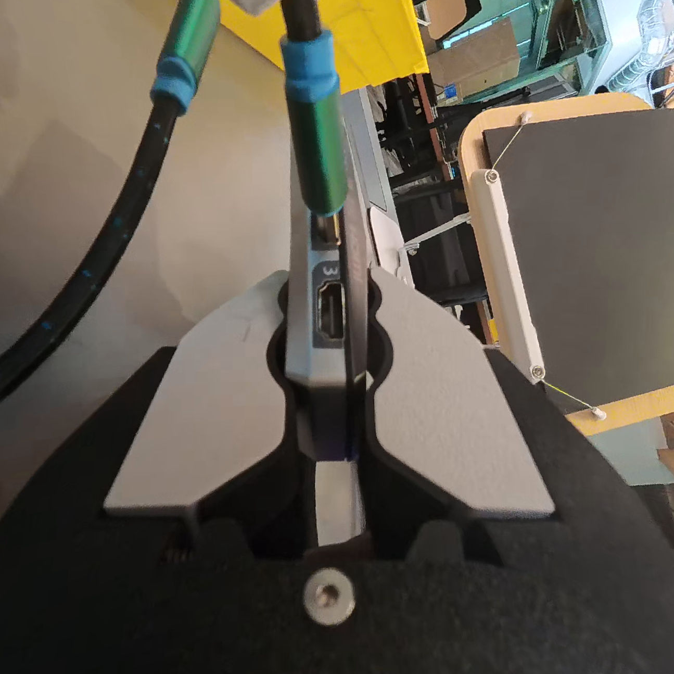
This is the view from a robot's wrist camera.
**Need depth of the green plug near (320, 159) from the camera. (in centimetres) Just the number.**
8.2

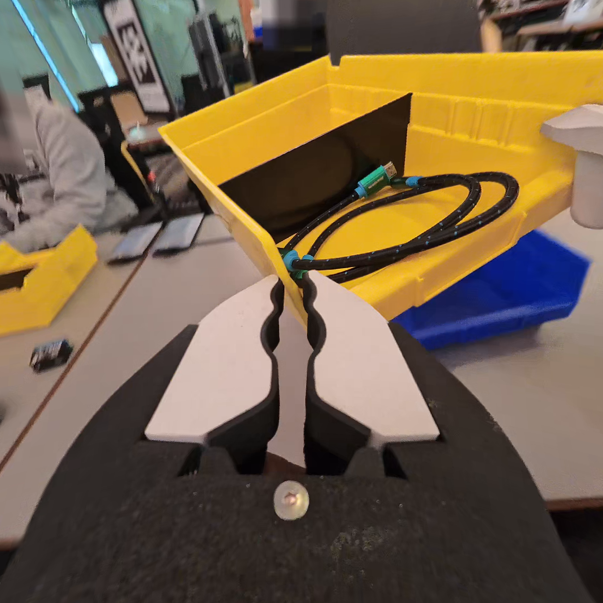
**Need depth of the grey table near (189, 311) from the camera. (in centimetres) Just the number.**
55.1

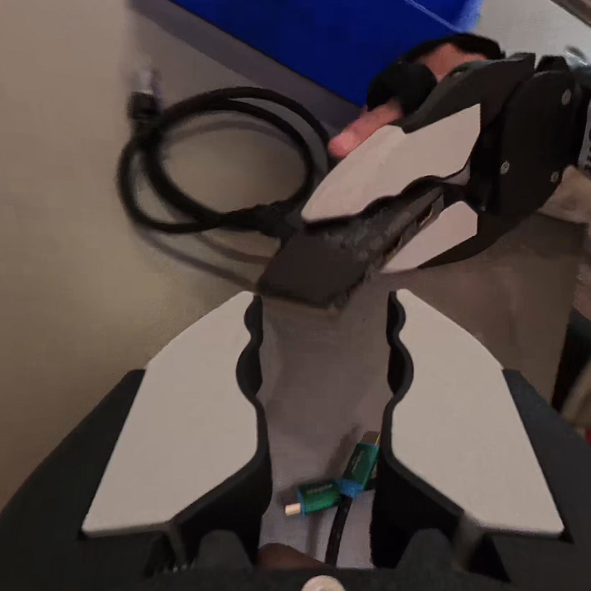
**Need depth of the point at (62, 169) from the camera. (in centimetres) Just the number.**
28.9

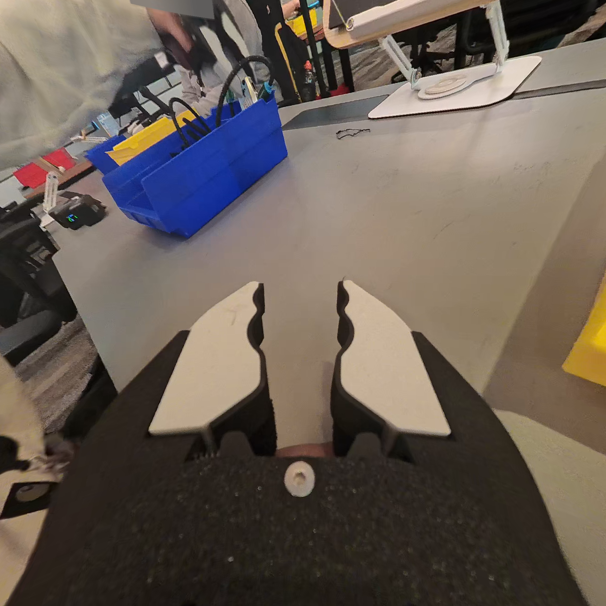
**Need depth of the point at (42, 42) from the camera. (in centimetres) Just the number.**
33.6

